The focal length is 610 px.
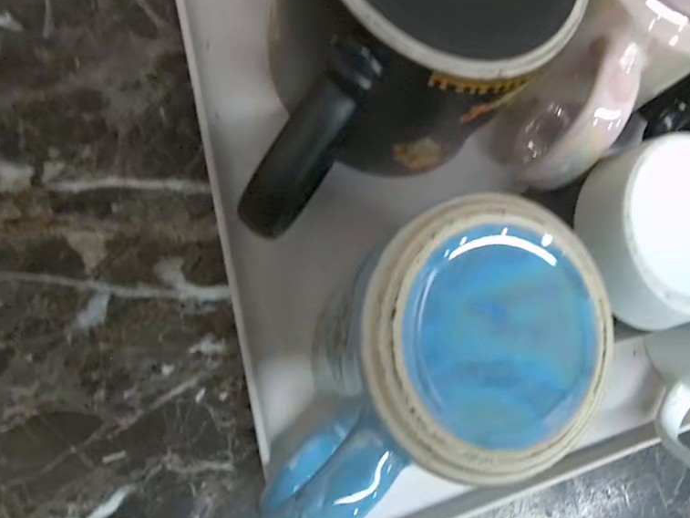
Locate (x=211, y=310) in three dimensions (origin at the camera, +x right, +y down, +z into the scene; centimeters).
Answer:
(-5.0, 2.0, 28.2)

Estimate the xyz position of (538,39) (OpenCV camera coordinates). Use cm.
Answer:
(6.4, -6.9, 19.8)

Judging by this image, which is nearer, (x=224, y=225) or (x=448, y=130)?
(x=448, y=130)

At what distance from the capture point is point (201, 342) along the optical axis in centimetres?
28.0

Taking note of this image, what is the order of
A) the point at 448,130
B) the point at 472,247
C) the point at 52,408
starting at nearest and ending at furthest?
the point at 472,247, the point at 448,130, the point at 52,408

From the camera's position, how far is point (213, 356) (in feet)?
0.919

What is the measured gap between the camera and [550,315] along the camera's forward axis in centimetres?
18.0

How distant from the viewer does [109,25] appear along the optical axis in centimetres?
29.5

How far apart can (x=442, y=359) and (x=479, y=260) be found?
1.17 inches

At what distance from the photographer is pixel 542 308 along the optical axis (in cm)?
18.0

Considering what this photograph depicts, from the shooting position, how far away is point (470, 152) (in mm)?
308

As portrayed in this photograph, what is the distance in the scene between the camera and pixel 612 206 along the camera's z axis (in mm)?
211

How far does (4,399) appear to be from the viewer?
27.0cm

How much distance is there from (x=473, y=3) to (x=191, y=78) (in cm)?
13.0

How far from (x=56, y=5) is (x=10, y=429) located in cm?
15.4

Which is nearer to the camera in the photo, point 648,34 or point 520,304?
point 520,304

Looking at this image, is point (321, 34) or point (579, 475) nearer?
point (321, 34)

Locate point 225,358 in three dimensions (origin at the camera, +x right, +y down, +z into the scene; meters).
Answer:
(-0.044, 0.039, 0.281)

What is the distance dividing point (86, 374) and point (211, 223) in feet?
0.228

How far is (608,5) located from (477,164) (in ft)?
0.356

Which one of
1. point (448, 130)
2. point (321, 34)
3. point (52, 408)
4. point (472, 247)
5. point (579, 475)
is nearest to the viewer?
point (472, 247)

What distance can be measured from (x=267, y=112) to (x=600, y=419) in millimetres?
212

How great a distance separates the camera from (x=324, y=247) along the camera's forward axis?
290 millimetres
